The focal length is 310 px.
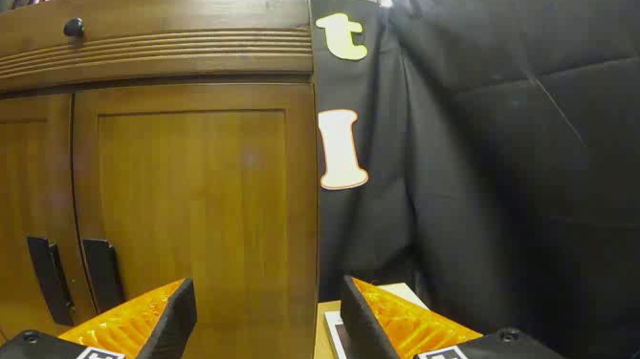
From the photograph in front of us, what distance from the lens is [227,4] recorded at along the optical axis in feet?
0.934

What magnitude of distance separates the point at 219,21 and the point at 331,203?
3.429ft

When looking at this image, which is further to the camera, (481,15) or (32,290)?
(481,15)

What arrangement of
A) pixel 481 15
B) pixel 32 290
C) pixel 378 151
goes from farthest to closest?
pixel 378 151
pixel 481 15
pixel 32 290

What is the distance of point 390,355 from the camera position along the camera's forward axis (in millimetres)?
84

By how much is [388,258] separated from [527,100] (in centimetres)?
81.3

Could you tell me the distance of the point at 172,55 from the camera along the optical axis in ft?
0.903

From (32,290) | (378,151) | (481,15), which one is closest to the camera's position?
(32,290)

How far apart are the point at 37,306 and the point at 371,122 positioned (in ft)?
4.049

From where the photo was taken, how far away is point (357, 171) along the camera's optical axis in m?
1.250

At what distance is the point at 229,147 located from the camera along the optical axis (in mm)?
305

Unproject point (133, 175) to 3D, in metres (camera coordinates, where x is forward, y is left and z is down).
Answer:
(0.281, 0.196, -0.002)

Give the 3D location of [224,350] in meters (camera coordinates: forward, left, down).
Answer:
(0.336, 0.113, 0.263)

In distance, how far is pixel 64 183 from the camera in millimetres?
259

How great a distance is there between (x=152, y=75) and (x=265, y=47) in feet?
0.423

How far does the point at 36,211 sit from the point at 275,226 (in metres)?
0.295

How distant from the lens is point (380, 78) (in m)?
1.234

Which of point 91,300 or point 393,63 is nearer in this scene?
point 91,300

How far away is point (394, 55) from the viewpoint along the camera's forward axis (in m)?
1.217

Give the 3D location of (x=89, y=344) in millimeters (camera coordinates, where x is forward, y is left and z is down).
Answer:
(68, 74, 68)

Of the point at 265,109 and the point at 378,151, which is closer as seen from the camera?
the point at 265,109

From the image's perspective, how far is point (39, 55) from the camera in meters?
0.225

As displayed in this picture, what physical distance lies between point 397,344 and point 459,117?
0.985 metres
